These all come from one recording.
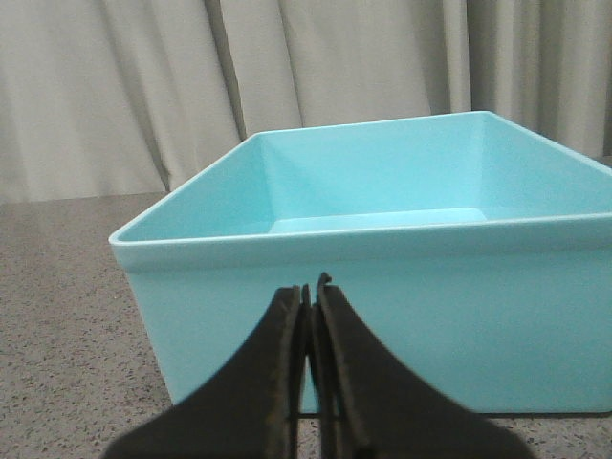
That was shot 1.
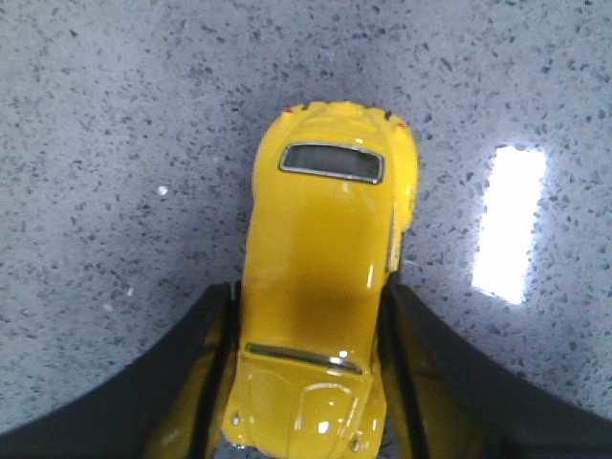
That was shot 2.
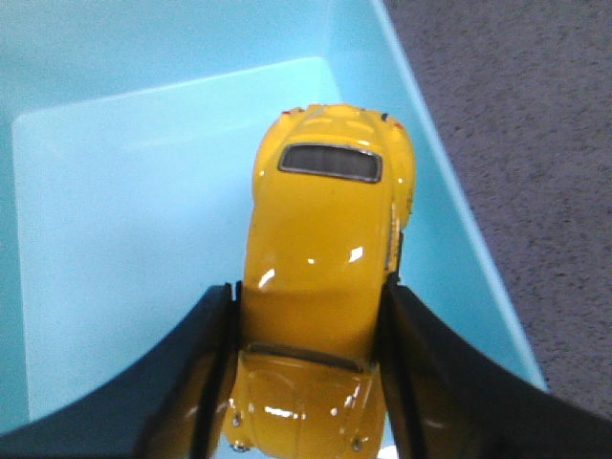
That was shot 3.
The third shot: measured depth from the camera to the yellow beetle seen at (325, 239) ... 0.114m
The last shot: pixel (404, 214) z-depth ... 0.127m
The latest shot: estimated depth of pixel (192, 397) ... 0.082m
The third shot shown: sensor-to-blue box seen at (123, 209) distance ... 0.295m
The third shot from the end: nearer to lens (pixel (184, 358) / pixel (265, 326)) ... pixel (265, 326)
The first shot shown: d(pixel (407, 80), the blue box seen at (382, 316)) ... 0.492m
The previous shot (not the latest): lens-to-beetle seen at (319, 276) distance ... 0.113m
